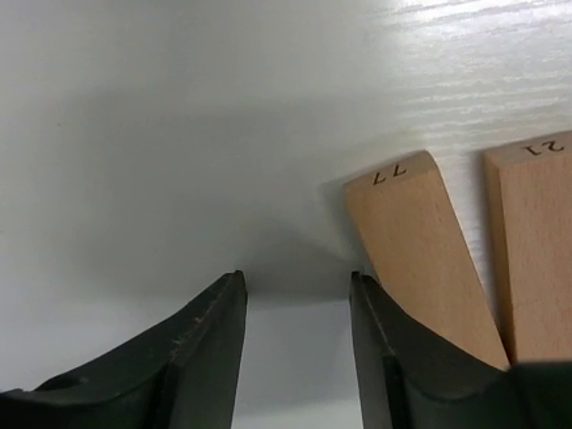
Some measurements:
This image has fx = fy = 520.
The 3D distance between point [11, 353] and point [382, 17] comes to 6 in.
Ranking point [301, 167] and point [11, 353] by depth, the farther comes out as point [11, 353].
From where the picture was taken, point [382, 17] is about 5 in away.
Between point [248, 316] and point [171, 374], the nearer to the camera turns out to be point [171, 374].
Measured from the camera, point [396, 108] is 5 in away.
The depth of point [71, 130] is 5 in.
